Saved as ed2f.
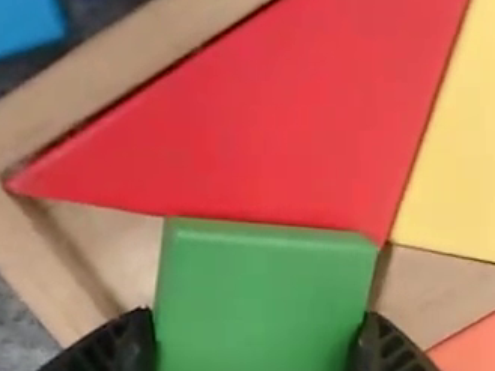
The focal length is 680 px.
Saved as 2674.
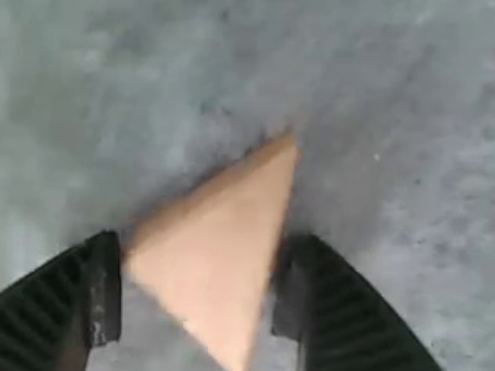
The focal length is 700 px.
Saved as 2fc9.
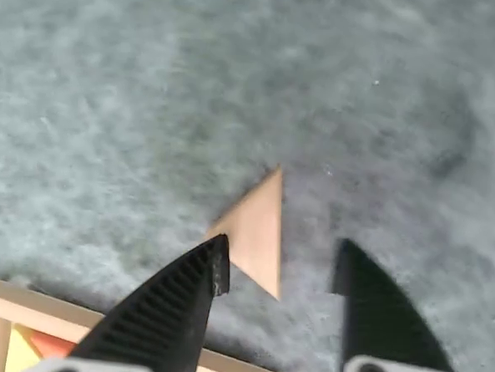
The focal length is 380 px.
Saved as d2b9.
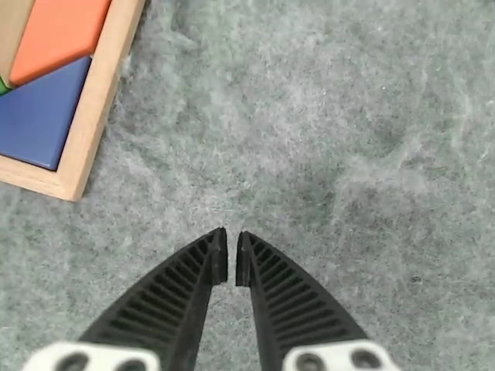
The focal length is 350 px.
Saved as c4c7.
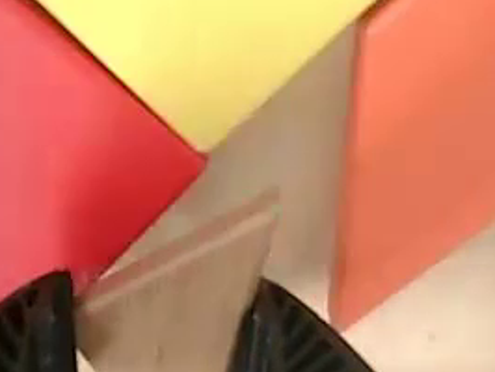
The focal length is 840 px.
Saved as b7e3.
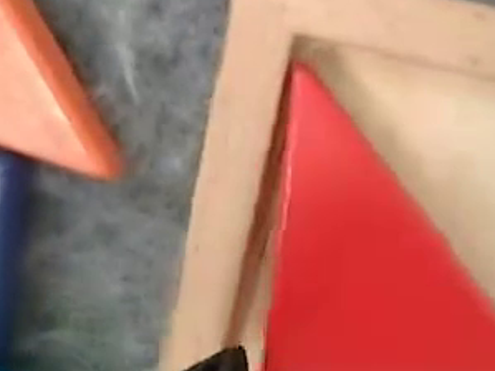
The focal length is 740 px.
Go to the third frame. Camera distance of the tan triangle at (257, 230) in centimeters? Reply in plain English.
The depth is 12.7cm.
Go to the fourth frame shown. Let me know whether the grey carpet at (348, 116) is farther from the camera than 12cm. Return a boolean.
true
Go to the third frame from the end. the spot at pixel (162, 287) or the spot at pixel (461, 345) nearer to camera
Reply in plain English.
Closer: the spot at pixel (162, 287)
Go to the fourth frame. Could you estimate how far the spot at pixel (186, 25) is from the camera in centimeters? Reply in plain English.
I'd say 15.7cm.
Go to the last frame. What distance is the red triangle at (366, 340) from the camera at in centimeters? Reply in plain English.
Somewhere near 13.1cm.
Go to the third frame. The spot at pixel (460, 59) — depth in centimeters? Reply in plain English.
The spot at pixel (460, 59) sits about 10.4cm away.
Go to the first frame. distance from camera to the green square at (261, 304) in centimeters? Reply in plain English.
The depth is 12.1cm.
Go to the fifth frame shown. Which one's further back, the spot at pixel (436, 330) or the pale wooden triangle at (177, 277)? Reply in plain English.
The more distant is the spot at pixel (436, 330).
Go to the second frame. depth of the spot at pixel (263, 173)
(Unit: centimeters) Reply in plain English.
It's roughly 10.9cm from the lens.
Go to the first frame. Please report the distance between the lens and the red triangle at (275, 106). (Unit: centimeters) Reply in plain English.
Somewhere near 12.1cm.
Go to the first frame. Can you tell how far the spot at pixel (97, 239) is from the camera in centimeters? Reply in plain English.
Its depth is about 12.9cm.
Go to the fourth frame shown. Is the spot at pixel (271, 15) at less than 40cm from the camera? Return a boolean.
true
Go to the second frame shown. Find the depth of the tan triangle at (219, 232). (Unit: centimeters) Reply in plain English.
I'd say 11.3cm.
